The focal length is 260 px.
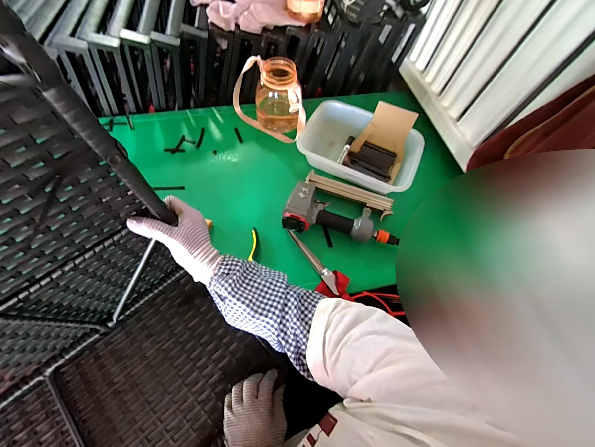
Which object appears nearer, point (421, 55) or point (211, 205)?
point (211, 205)

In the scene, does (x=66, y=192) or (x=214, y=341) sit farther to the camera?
(x=214, y=341)

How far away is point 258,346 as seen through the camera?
1.543 ft

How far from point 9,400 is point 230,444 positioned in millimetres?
359

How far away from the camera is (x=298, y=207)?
1.776ft

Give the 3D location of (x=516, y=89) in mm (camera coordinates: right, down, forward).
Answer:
(426, -260, 499)

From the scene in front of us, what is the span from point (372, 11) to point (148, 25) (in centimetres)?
53.9

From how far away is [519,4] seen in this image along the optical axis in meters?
0.464

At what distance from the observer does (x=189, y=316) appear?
48.7 centimetres

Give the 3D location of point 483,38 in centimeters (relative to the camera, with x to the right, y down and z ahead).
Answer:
(39.2, -38.8, 54.0)

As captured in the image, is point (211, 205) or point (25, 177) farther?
point (211, 205)

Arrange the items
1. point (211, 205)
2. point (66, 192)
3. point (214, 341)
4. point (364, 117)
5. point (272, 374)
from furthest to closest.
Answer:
point (364, 117)
point (211, 205)
point (214, 341)
point (272, 374)
point (66, 192)

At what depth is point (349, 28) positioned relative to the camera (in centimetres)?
64.1

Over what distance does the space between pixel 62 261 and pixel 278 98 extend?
53.9 cm

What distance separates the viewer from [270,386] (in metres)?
0.410

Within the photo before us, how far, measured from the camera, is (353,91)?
848mm

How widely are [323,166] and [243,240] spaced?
0.258m

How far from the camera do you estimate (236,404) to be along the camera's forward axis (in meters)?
0.394

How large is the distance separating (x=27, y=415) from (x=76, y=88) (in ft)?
2.210

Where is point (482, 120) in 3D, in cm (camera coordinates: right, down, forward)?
(41.3, -22.9, 57.2)

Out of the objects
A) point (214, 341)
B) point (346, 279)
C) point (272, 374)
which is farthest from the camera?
point (346, 279)

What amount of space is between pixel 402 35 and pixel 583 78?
43.6 centimetres

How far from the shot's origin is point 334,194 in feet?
1.985
